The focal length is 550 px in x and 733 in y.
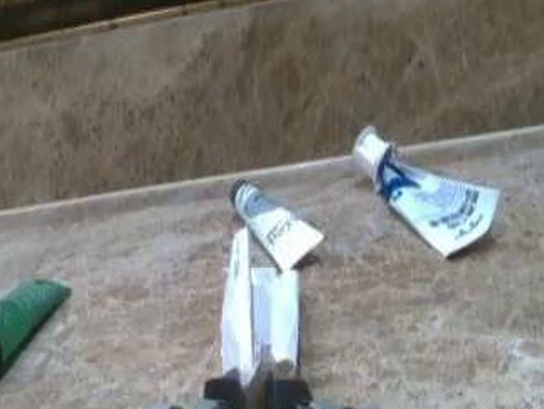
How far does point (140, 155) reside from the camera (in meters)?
0.546

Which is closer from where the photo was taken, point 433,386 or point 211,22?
point 433,386

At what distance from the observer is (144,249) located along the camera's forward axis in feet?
1.429

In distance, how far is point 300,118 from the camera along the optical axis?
1.777 feet

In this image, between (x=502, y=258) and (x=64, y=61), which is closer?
(x=502, y=258)

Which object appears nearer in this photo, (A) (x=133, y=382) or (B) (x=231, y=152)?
(A) (x=133, y=382)

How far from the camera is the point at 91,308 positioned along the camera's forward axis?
0.367m

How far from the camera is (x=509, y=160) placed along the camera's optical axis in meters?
0.489

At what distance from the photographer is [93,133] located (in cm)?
54.0

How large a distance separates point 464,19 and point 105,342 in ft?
1.279

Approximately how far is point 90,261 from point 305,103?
235 mm

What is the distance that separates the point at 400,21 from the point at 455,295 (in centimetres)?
25.7

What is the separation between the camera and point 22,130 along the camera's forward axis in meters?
0.537

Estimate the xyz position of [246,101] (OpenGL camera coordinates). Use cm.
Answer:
(-2.6, 7.5, -53.6)

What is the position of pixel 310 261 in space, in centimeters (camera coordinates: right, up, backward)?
(2.6, -3.0, -38.4)

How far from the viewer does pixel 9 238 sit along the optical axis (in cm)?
49.9

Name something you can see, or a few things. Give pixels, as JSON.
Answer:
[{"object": "long white packet", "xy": [256, 310]}]

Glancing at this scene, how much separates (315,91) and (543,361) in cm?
30.9
